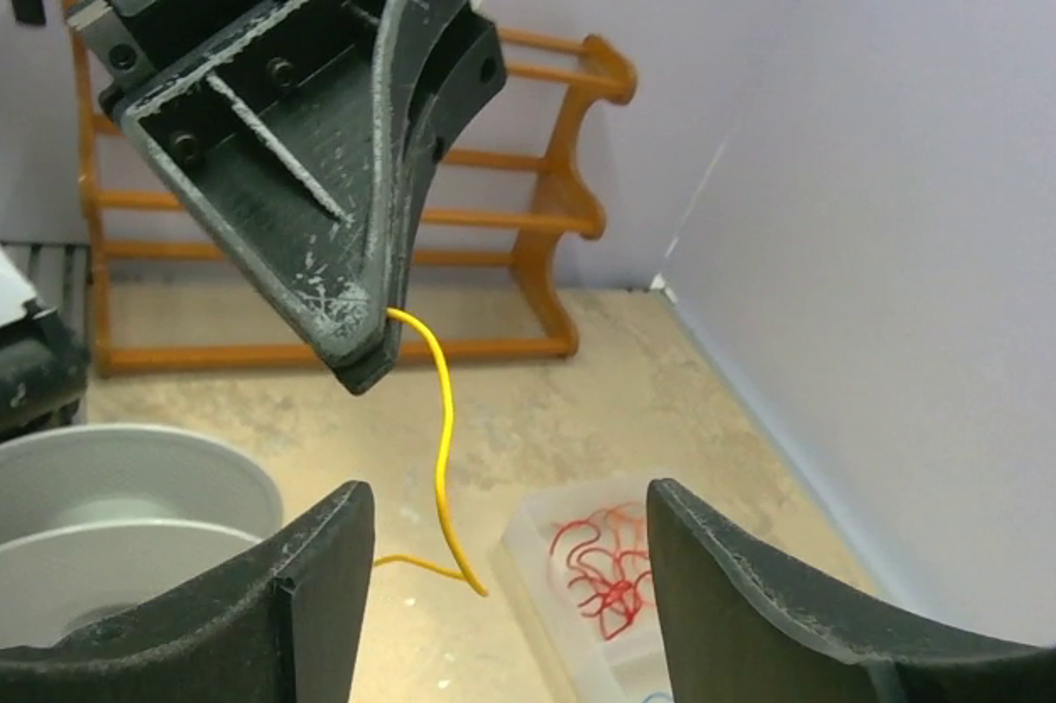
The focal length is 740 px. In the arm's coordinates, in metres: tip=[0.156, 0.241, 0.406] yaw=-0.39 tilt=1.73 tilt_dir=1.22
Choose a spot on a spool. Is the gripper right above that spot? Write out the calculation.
Spool: at (78, 477)
Where the gripper would land: below the picture
Error right in the picture ≈ -0.177 m
Error up in the picture ≈ 0.168 m
Picture right, in the arm's axes = (cos(yaw), sin(yaw)) = (cos(-0.39), sin(-0.39)) = (0.925, -0.380)
Picture up, in the arm's axes = (-sin(yaw), cos(yaw)) = (0.380, 0.925)
Move = error right × picture right + error up × picture up = -0.177 × (0.925, -0.380) + 0.168 × (0.380, 0.925) = (-0.100, 0.223) m
Goal = tip + move = (0.156, 0.241) + (-0.100, 0.223) = (0.056, 0.464) m
Length of the move = √((-0.100)² + 0.223²) = 0.244 m
Lined up (within 0.02 m)? 0.244 ≥ 0.02, so no
